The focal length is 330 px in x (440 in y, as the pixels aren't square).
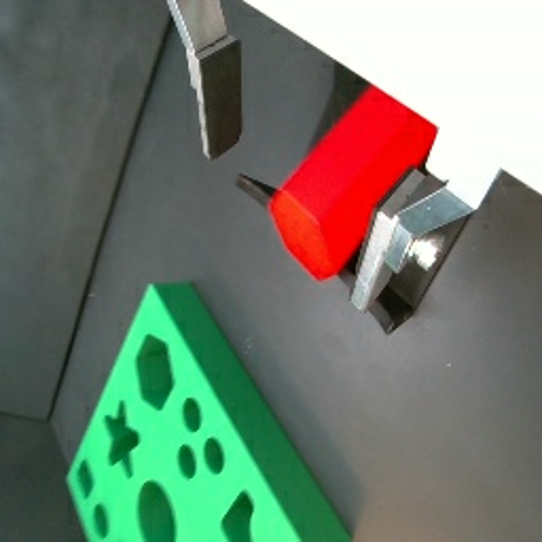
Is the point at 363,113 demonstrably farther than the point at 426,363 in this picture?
No

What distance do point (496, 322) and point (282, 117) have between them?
0.198m

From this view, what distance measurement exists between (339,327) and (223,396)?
10.2 centimetres

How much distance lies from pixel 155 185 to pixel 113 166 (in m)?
0.063

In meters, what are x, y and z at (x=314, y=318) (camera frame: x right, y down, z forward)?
(0.041, 0.028, 0.273)

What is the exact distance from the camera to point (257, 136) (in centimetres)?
30.1

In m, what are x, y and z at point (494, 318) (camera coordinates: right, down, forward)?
(0.145, 0.021, 0.207)

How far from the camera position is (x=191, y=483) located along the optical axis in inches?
10.92

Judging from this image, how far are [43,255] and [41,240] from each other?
15 millimetres

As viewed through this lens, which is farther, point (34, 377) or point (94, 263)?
point (34, 377)

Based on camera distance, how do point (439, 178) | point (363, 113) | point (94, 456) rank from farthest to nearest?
point (94, 456) > point (363, 113) > point (439, 178)

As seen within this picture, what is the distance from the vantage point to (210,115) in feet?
0.477

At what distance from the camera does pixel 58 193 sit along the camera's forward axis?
15.42 inches

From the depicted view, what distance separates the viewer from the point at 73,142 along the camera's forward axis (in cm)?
37.6

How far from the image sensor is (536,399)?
19.6cm

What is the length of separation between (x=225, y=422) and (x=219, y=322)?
0.280ft

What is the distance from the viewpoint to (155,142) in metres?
0.374

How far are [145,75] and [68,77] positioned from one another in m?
0.079

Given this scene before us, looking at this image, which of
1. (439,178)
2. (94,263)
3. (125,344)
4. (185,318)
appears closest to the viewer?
(439,178)

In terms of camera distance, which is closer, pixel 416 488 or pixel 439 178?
pixel 439 178

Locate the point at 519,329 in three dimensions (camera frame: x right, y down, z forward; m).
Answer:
(0.156, 0.026, 0.200)

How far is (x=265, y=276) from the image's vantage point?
29.7 cm

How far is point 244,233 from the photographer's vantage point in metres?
0.309
